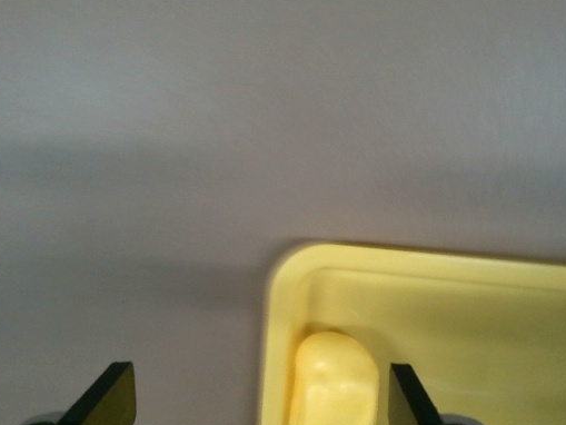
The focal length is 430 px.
Prompt: Tell me the distance from the camera to point (x=518, y=312).
Response: 280 mm

Prompt: what is distance of the potato seen at (x=333, y=413) to the camera
Response: 260 mm

Prompt: how far the potato seen at (x=333, y=413) from the tray seen at (x=464, y=274)
Response: 122 mm

Prompt: Please tell me the depth of the tray seen at (x=464, y=274) as seen from the camera.
Response: 276 mm

